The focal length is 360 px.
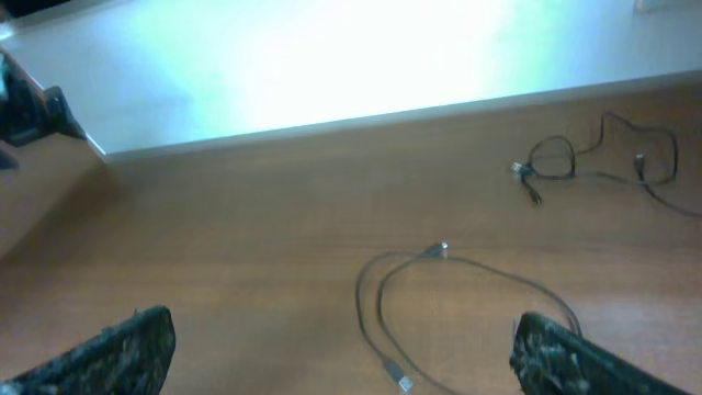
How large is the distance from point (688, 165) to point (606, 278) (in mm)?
256

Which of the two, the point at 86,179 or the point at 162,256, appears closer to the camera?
the point at 162,256

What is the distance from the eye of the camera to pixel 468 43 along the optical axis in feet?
2.347

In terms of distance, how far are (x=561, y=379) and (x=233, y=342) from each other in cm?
52.3

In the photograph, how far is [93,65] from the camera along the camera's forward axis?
0.897 metres

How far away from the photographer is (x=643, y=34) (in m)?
0.654

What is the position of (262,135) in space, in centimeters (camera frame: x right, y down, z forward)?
(-22.4, -16.1, 93.7)

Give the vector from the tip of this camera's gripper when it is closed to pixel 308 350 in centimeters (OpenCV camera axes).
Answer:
(-5.3, 17.4, 38.8)

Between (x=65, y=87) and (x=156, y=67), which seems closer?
(x=156, y=67)

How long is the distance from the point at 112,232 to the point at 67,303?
0.180 meters

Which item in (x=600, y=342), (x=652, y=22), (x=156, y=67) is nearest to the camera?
(x=600, y=342)

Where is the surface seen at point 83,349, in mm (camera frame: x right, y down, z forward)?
(-50, 29, 67)

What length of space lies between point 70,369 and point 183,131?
3.470 ft

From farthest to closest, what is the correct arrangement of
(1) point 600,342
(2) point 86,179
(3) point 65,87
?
(2) point 86,179
(3) point 65,87
(1) point 600,342

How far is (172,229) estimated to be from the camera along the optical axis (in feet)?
2.458

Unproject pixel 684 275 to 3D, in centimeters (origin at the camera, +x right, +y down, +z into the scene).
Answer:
(40.6, 9.5, 42.6)

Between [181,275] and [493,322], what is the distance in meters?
0.526

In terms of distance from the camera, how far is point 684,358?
370mm

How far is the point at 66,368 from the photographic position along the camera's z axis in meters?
0.061

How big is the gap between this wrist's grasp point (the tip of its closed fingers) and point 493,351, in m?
0.399

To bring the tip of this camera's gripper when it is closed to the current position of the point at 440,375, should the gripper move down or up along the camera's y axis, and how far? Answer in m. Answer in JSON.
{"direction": "down", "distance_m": 0.177}

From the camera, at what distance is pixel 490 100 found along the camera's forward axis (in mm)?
780

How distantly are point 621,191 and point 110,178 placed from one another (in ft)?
3.858

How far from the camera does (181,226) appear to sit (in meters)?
0.751

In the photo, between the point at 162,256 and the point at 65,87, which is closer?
the point at 162,256

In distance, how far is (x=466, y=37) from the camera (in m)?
0.709

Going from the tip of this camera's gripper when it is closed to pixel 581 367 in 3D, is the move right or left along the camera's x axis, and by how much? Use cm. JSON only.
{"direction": "right", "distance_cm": 4.6}
